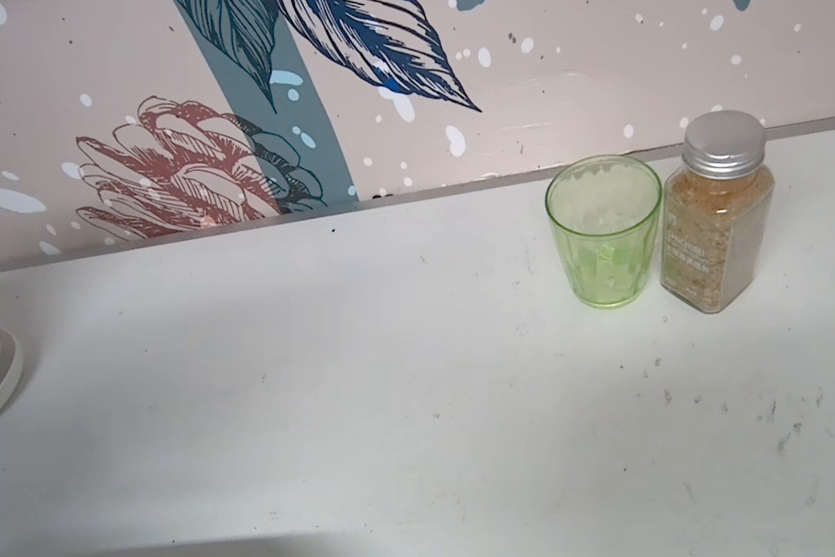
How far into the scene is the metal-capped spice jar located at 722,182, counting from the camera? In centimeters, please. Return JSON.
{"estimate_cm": 30}
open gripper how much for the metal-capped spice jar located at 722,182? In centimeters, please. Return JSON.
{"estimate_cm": 6}
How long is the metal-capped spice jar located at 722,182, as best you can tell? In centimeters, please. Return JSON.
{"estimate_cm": 12}
